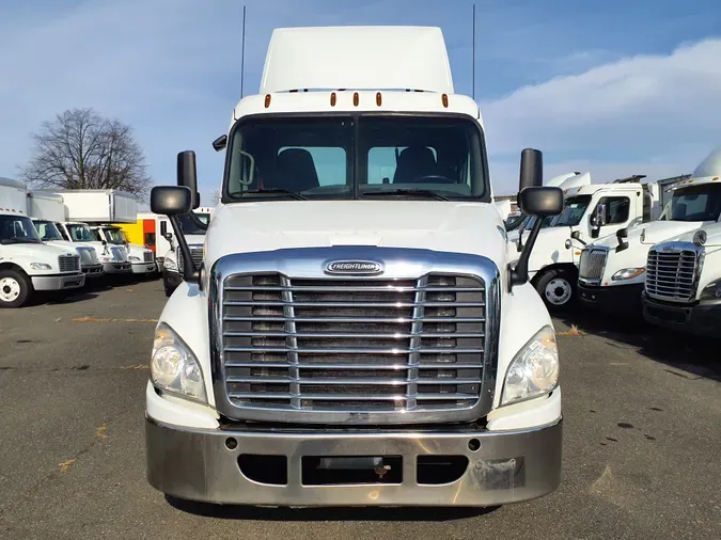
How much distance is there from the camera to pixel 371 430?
9.11 feet

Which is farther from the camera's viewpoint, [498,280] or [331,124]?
[331,124]

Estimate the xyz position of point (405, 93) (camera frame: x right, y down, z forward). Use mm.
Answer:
(336, -1323, 4414)

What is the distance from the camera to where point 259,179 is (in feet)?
13.6

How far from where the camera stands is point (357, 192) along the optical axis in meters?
3.96

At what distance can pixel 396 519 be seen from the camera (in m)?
3.33

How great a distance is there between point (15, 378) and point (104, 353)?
4.26ft

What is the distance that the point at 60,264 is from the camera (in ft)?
43.4

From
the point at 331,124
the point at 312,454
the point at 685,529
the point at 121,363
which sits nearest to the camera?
the point at 312,454

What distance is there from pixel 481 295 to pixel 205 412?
145 cm

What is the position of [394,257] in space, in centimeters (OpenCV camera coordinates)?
(16, -6, 278)

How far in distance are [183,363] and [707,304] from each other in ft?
20.6

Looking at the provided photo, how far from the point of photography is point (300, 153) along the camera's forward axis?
13.8ft

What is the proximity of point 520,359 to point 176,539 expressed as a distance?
2.05 meters

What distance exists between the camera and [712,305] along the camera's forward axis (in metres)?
6.78

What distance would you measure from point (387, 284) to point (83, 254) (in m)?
15.1

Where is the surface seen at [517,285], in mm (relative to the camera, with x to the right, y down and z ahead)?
(916, 90, 3439)

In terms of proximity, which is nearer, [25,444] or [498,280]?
[498,280]

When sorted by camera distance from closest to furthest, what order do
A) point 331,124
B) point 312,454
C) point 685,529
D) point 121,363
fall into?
point 312,454, point 685,529, point 331,124, point 121,363

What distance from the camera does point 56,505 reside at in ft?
11.6

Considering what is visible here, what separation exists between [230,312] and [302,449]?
2.40 feet

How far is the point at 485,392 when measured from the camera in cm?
283

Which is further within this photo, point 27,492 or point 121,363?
point 121,363
